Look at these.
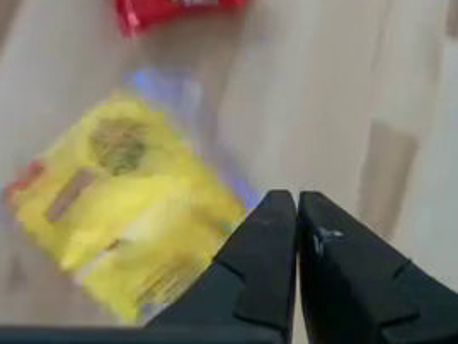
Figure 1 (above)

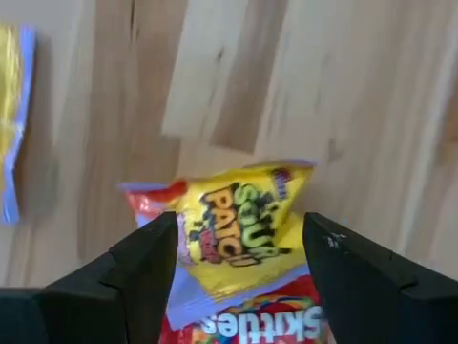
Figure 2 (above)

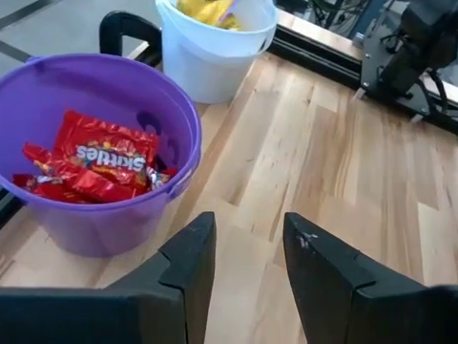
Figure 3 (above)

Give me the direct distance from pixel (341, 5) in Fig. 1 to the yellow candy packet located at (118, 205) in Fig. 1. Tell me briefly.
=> I get 16.5 centimetres.
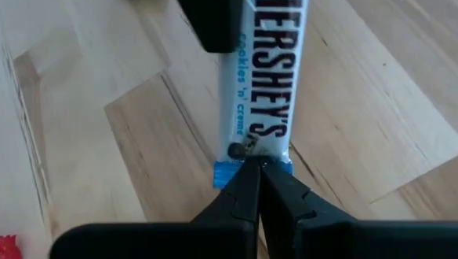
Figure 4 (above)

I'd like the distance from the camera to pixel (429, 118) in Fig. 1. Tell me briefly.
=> Roughly 30.8 centimetres from the viewpoint.
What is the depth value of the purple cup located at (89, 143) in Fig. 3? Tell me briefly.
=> Roughly 26.1 centimetres.
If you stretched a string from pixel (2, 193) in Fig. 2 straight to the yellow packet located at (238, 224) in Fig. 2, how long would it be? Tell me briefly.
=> Roughly 10.3 centimetres in a straight line.
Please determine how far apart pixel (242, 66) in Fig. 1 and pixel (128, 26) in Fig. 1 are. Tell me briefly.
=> Just about 6.1 centimetres.
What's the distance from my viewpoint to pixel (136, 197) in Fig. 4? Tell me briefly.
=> Maybe 11.1 centimetres.
